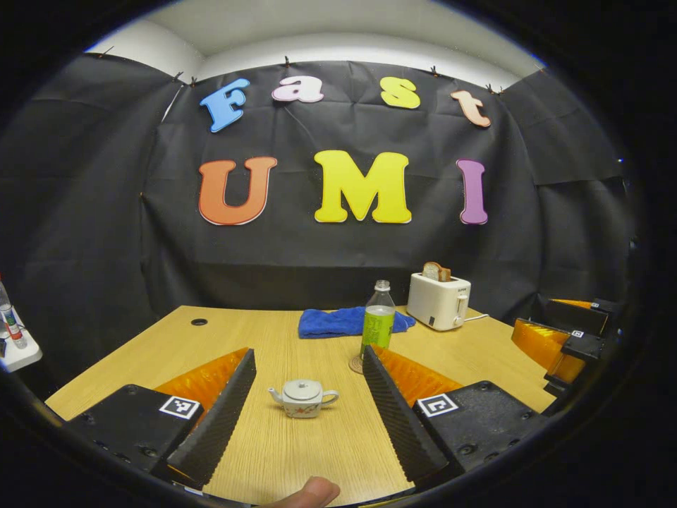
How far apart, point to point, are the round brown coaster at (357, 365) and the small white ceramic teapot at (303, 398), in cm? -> 20.3 cm
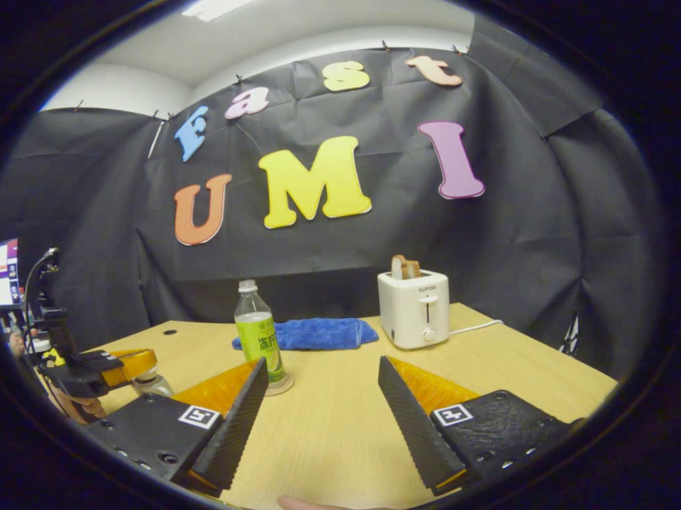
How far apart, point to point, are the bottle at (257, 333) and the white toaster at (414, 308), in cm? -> 28.4 cm
